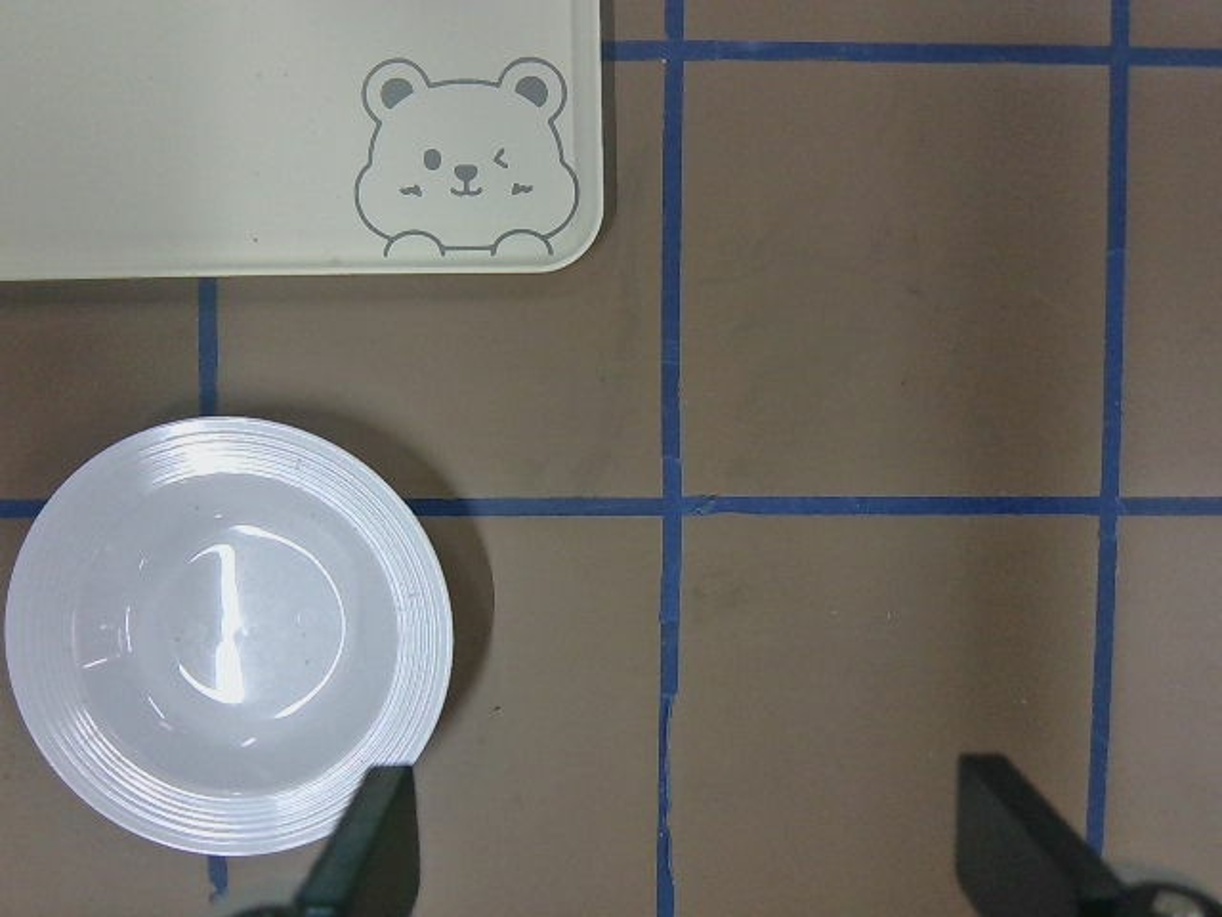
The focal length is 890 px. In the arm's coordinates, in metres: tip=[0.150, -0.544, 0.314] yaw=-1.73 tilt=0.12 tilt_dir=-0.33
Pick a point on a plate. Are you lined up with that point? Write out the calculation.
Plate: at (231, 639)
Spot straight below the gripper: (628, 571)
Offset right in the image ≈ -0.210 m
Offset up in the image ≈ -0.031 m
Image right, in the arm's axes = (cos(yaw), sin(yaw)) = (cos(-1.73), sin(-1.73)) = (-0.159, -0.987)
Image up, in the arm's axes = (-sin(yaw), cos(yaw)) = (0.987, -0.159)
Move = offset right × image right + offset up × image up = -0.210 × (-0.159, -0.987) + (-0.031) × (0.987, -0.159) = (0.003, 0.212) m
Goal = tip + move = (0.150, -0.544) + (0.003, 0.212) = (0.153, -0.332) m
Distance to move = √(0.003² + 0.212²) = 0.212 m
Lined up (within 0.02 m)? 0.212 ≥ 0.02, so no
